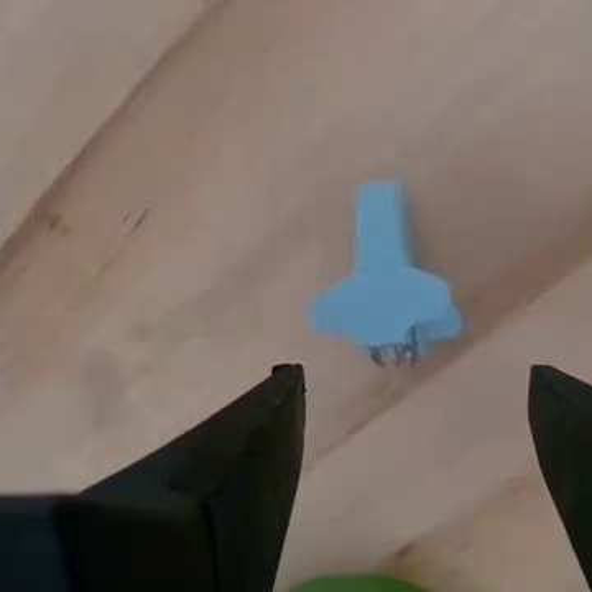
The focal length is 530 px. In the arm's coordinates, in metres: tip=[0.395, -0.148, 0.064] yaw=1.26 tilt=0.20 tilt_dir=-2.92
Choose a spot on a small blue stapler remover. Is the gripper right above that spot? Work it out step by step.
Small blue stapler remover: at (385, 282)
Going straight down, the gripper lands at: (425, 321)
Error right in the image ≈ -0.010 m
Error up in the image ≈ 0.020 m
Image right, in the arm's axes = (cos(yaw), sin(yaw)) = (cos(1.26), sin(1.26)) = (0.306, 0.952)
Image up, in the arm's axes = (-sin(yaw), cos(yaw)) = (-0.952, 0.306)
Move = error right × image right + error up × image up = -0.010 × (0.306, 0.952) + 0.020 × (-0.952, 0.306) = (-0.022, -0.003) m
Target = tip + move = (0.395, -0.148) + (-0.022, -0.003) = (0.373, -0.151) m
Distance to move = √((-0.022)² + (-0.003)²) = 0.022 m
Lined up (within 0.02 m)? 0.022 ≥ 0.02, so no
